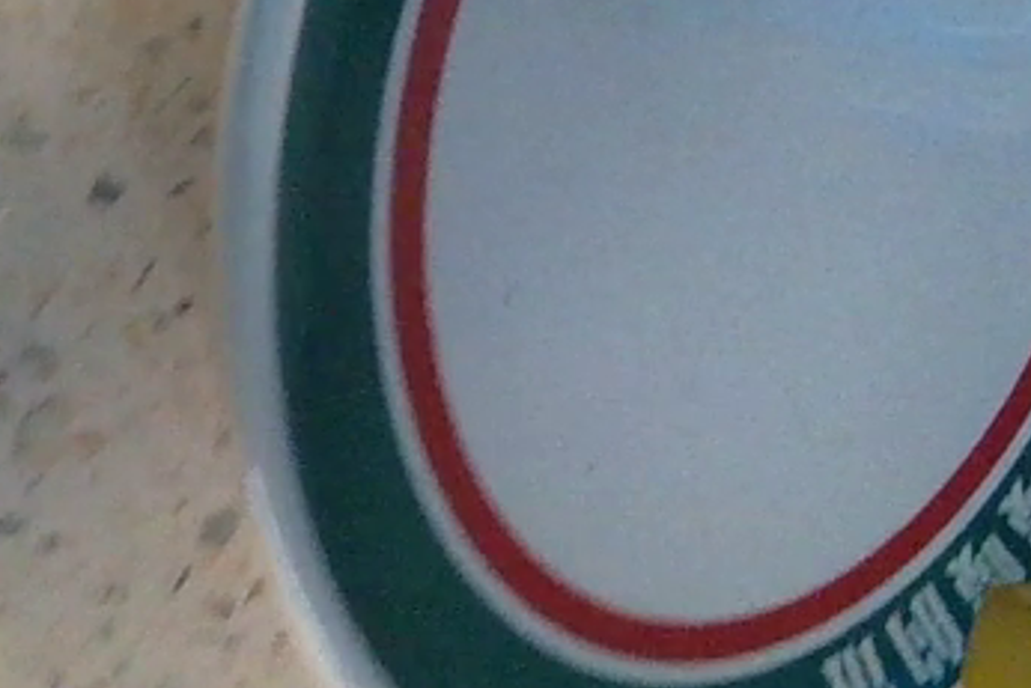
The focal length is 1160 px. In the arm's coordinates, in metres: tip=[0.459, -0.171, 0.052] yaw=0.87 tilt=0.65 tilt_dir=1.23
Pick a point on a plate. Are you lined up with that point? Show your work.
Plate: at (752, 28)
Going straight down, the gripper lands at: (331, 544)
Gap right in the picture ~ 0.069 m
Gap up in the picture ~ 0.042 m
Picture right, in the arm's axes = (cos(yaw), sin(yaw)) = (cos(0.87), sin(0.87)) = (0.645, 0.764)
Picture up, in the arm's axes = (-sin(yaw), cos(yaw)) = (-0.764, 0.645)
Move = gap right * picture right + gap up * picture up = 0.069 * (0.645, 0.764) + 0.042 * (-0.764, 0.645) = (0.012, 0.080) m
Target = tip + move = (0.459, -0.171) + (0.012, 0.080) = (0.471, -0.091) m
Length of the move = sqrt(0.012**2 + 0.080**2) = 0.081 m
Lined up (within 0.02 m)? 0.081 >= 0.02, so no
